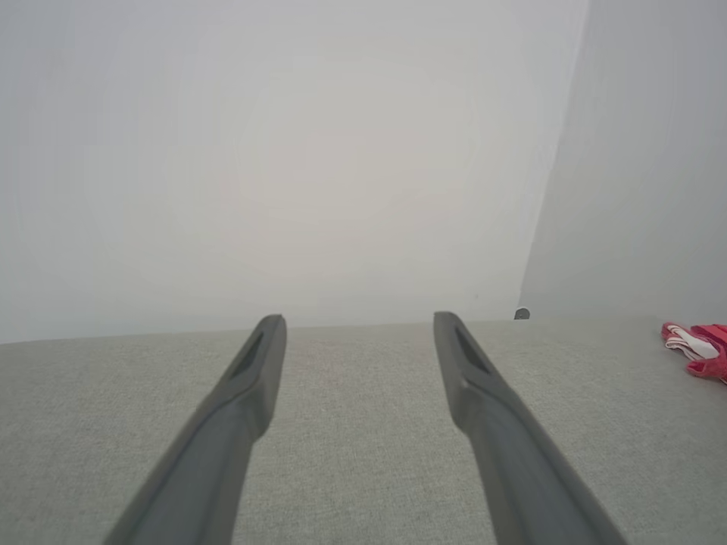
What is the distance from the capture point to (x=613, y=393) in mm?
325

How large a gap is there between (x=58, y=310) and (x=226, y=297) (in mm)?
249

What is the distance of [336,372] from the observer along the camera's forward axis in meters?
0.350

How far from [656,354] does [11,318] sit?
86.2 centimetres

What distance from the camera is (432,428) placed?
0.947ft

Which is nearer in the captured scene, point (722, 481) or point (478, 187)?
point (722, 481)

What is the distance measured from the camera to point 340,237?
0.620 metres

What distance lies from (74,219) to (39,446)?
0.362 meters

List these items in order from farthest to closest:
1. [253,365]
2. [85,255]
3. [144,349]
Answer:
[85,255] > [144,349] > [253,365]

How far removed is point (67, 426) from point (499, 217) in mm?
658

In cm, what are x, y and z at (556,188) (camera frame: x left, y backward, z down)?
(-35.3, -66.8, -15.4)

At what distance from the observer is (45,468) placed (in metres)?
0.256

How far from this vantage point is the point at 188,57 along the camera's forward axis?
46.4 cm

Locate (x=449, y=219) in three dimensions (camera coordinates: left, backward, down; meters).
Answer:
(-0.153, -0.653, -0.093)

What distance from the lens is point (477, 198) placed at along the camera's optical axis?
2.130ft

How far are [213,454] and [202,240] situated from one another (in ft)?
1.832

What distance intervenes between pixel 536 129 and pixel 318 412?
58.6 cm

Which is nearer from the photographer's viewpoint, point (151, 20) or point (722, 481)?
point (722, 481)

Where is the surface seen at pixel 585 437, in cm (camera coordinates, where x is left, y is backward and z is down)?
(-17.1, -28.2, 12.7)

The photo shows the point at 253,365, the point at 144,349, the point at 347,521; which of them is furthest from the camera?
the point at 144,349

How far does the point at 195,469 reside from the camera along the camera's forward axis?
0.062 meters

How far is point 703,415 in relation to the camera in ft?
0.998

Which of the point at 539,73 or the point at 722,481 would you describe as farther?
the point at 539,73
